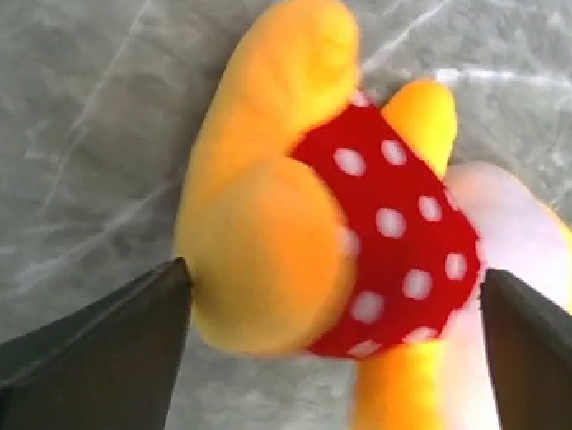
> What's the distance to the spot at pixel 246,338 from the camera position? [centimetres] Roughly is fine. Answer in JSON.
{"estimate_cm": 16}
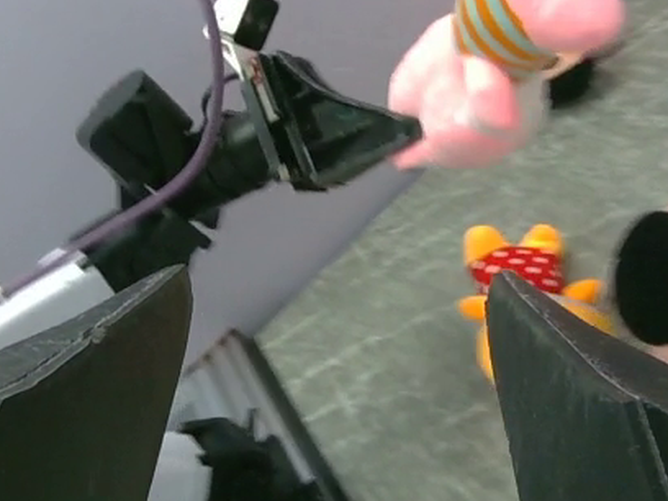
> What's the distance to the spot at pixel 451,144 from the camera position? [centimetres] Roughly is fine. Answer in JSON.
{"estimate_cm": 39}
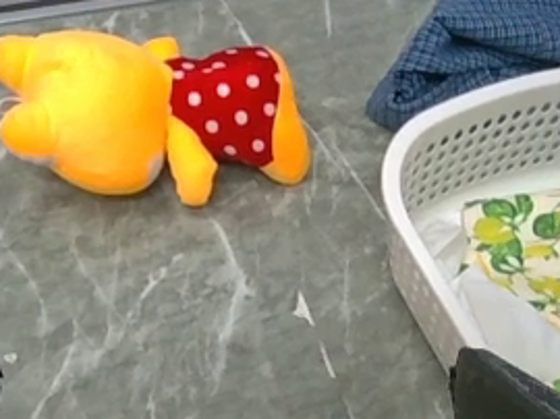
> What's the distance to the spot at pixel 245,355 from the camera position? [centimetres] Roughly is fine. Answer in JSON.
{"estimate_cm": 48}
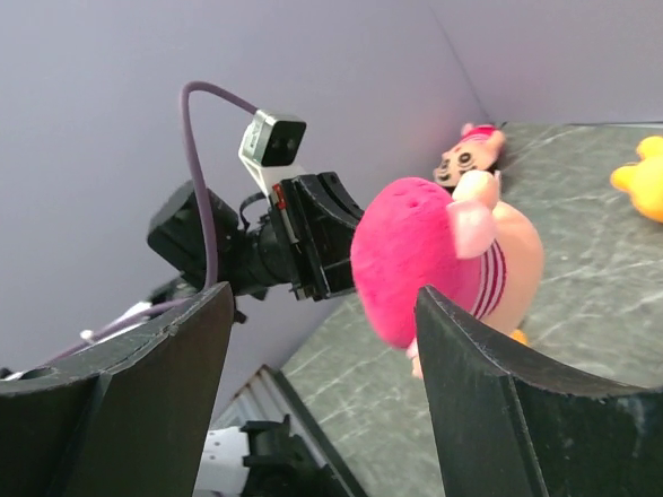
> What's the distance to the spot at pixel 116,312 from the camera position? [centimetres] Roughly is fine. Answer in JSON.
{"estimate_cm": 73}
